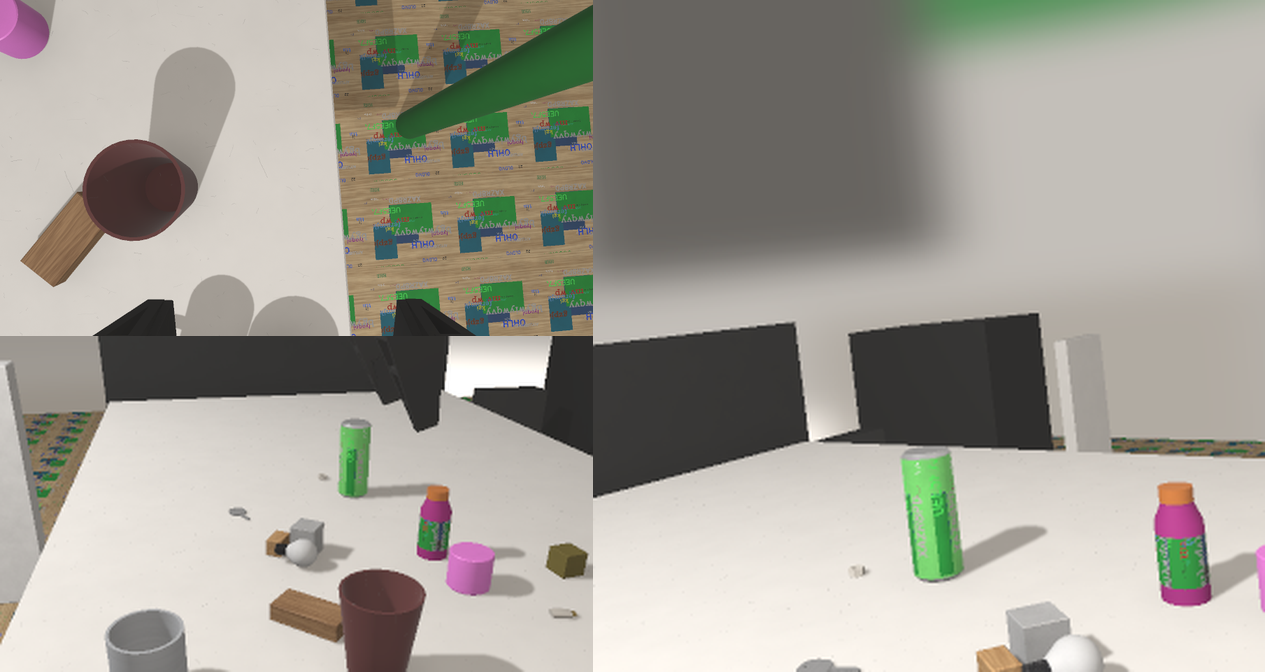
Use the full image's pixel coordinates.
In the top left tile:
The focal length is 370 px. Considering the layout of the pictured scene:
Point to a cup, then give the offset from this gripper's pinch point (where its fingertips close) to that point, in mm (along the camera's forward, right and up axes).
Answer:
(137,189), offset (274, -159, 20)

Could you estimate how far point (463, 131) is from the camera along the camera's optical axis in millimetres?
1197

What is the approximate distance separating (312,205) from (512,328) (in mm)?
1128

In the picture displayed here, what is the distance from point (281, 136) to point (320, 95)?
0.061 meters

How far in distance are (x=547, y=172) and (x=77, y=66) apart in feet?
4.338

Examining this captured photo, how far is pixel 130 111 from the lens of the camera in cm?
40.1

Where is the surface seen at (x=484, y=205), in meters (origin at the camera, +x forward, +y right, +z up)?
(1.192, 0.600, -0.120)

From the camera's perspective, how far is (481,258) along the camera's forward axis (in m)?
1.186

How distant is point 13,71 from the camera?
0.398 metres

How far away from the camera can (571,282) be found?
3.911 feet

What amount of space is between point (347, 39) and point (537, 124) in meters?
0.671

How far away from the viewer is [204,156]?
40.1cm

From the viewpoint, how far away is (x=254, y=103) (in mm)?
405

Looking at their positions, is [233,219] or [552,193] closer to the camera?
[233,219]

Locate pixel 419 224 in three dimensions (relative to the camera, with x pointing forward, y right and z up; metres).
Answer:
(1.184, 0.390, -0.179)

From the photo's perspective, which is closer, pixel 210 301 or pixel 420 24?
pixel 210 301

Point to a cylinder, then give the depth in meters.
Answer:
[21, 30], 0.362 meters

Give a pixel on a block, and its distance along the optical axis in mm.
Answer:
[63, 243], 373 mm

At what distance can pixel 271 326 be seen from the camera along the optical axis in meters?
0.398
